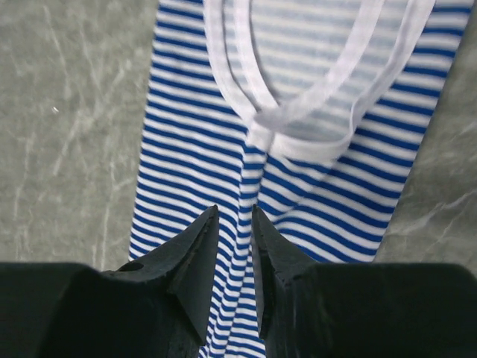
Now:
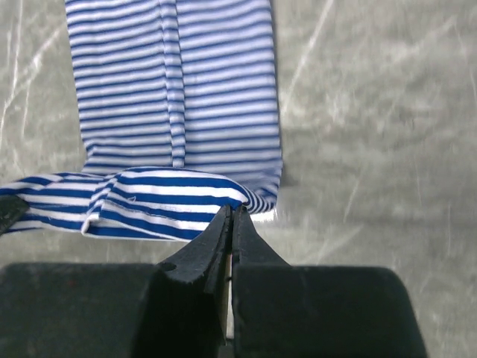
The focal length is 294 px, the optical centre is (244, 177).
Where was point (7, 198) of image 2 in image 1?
moved
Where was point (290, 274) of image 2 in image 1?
on the gripper
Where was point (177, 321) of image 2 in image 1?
on the gripper
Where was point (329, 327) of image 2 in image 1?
on the gripper
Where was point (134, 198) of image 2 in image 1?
out of view
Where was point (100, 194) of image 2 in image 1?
out of view
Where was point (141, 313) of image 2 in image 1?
on the gripper
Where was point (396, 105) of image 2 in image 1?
out of view
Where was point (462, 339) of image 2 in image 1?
out of view
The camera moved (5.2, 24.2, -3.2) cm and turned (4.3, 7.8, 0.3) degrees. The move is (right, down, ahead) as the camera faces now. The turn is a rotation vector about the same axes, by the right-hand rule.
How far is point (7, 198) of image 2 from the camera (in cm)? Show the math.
Match in image 1: it moved, so can't triangulate
Estimated depth ≈ 18.8 cm
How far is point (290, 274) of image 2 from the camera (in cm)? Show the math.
Match in image 1: it moves with the camera, so can't triangulate
Estimated depth ≈ 3.3 cm
